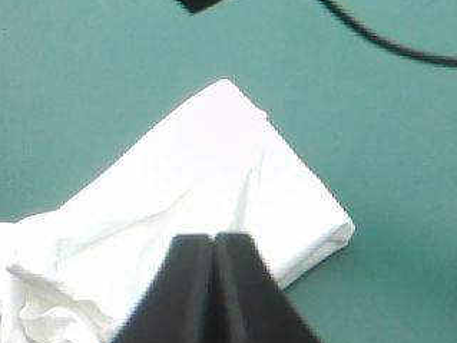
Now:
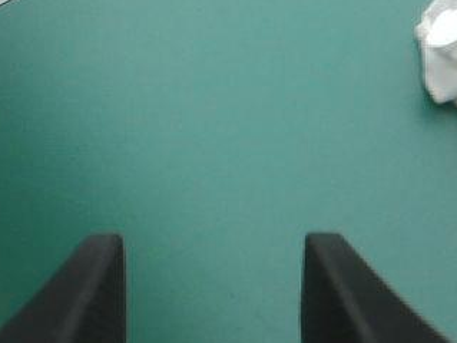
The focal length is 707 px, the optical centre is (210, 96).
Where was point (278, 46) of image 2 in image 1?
[108, 61]
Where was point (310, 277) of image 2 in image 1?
on the gripper
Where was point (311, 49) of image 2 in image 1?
[143, 63]
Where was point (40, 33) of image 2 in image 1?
out of view
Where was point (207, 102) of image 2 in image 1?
[33, 126]
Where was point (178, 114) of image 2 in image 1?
[1, 141]
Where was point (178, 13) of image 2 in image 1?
out of view
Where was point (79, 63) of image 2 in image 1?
out of view
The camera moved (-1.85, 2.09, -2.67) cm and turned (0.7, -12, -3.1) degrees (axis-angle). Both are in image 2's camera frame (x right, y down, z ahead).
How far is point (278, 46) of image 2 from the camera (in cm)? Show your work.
Match in image 1: (108, 61)
Lens distortion: small
Without the rotation = (108, 61) rotated by (-0.7, 12, 3.1) degrees = (259, 69)
Shift in y = 69 - 46 = 23 px
Pixels from centre = 69 - 96 = -27 px
Depth = (focal length × move down - pixels from centre × move ahead) / shift = (707 × 2.09 - (-27) × (-2.67)) / 23 = (1477.63 - 72.09) / 23 = 1405.54 / 23 = 61.1 cm
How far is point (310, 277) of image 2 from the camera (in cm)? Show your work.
Match in image 1: it moves with the camera, so can't triangulate
Estimated depth ≈ 11.0 cm
